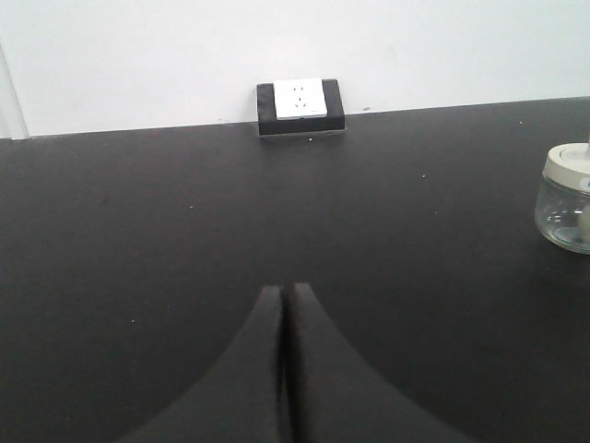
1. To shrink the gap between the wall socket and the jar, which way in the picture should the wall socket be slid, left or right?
right
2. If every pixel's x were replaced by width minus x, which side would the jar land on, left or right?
left
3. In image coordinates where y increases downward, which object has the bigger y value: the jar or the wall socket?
the jar
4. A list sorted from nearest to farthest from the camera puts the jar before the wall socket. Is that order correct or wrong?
correct
